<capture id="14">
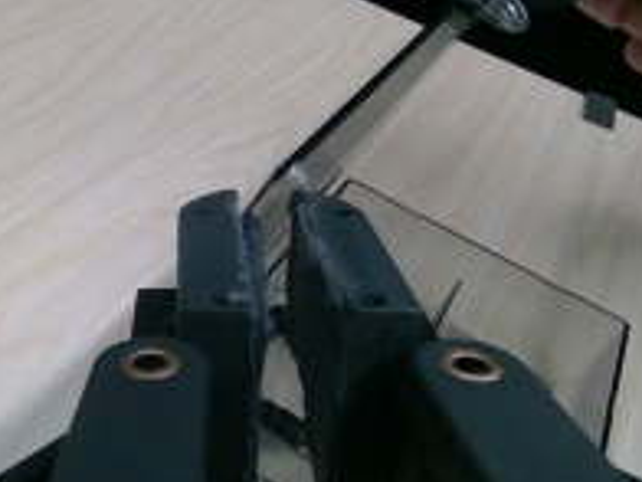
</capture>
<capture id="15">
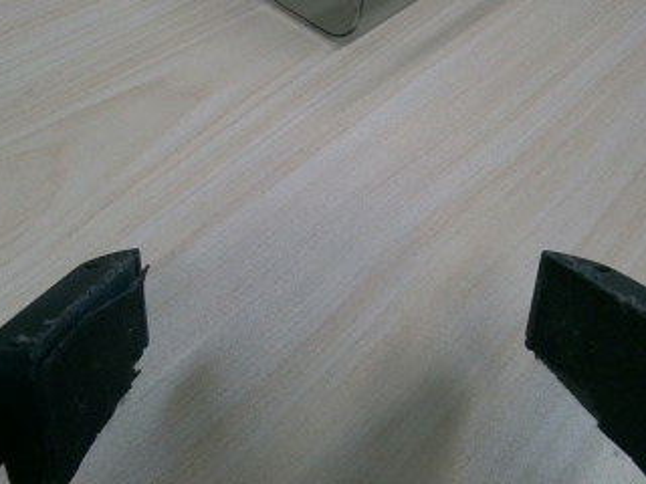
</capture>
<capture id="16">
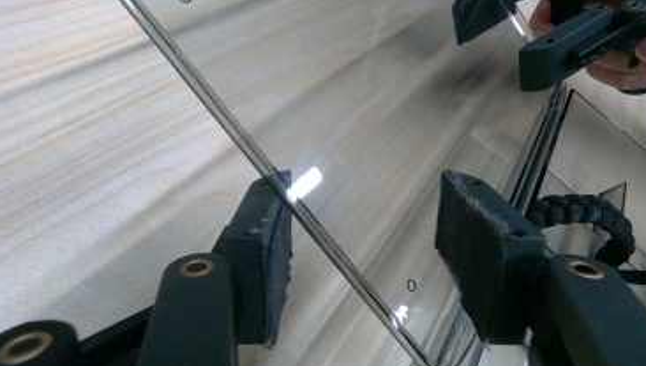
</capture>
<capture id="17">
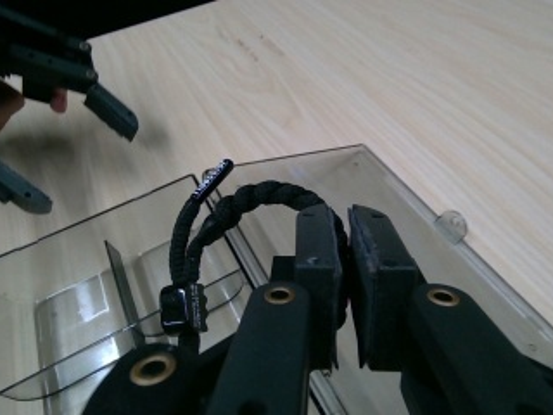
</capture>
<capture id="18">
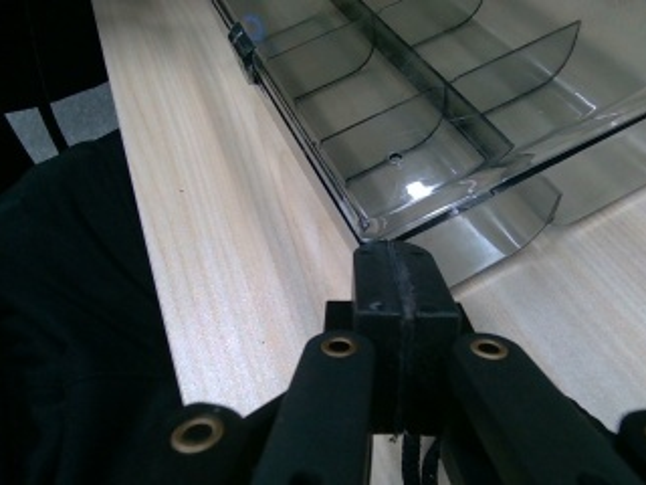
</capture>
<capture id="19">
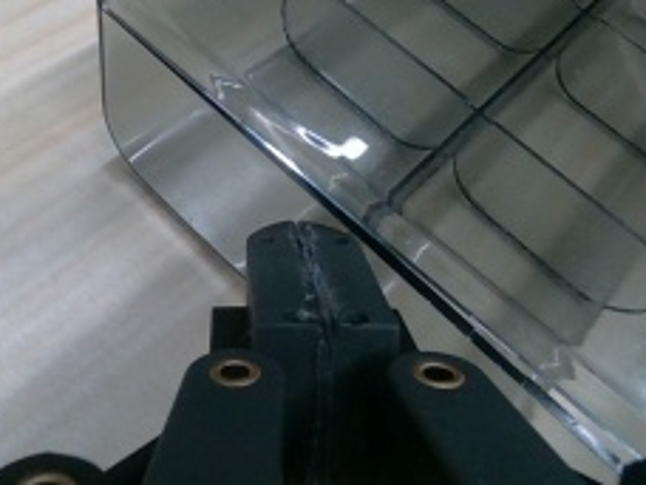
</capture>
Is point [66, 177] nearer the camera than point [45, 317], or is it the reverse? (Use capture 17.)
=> Point [45, 317].
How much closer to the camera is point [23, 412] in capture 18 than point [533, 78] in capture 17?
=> 8.3 centimetres.
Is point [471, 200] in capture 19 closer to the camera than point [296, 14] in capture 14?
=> Yes.
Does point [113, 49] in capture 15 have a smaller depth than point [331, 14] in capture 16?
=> Yes.
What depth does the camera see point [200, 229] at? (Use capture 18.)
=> ~18.3 centimetres.
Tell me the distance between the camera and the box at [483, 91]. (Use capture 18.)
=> ~19.0 centimetres.
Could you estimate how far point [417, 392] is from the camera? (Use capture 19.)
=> ~7.0 centimetres.
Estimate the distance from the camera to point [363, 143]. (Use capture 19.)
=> ~16.8 centimetres.
